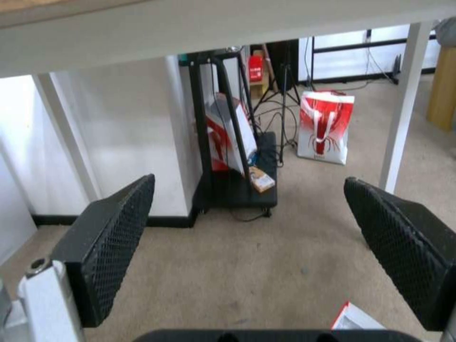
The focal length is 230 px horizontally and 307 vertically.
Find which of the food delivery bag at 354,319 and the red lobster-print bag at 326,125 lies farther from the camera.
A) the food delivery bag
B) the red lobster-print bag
B)
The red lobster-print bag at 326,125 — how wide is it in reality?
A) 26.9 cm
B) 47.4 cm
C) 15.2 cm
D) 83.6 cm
A)
